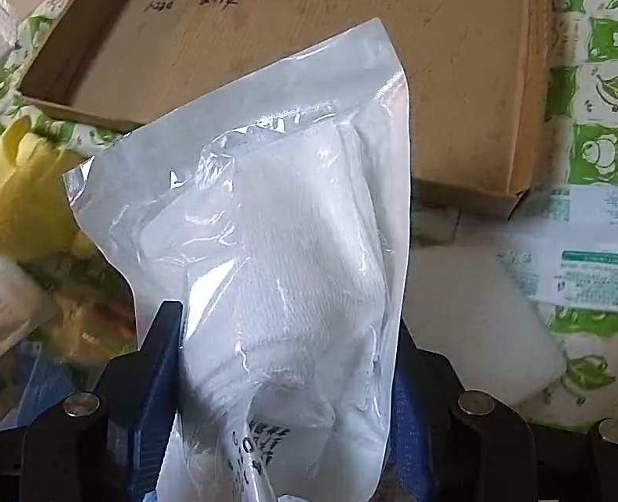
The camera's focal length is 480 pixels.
Of the point at (122, 146) and the point at (129, 123), which is a longer way from the camera? The point at (129, 123).
Work out how far the point at (327, 240) is from the camera's viewpoint. Answer in cm. 11.4 cm.
What's the distance to the point at (188, 3) from the camera position (cm)? 29.3 cm.
Does the point at (60, 19) appear closer to the camera than the point at (608, 10) in this picture? Write 1 for yes and 0 for no. 0
Guess how far the point at (609, 66) is from the lens. Answer in cm. 21.9 cm.
How far off is the point at (327, 240) from the point at (60, 19) (cm)? 27.9 cm.
Please compute the straight-line distance between the point at (129, 123) and the point at (122, 146). Answer in cm. 11.8 cm.
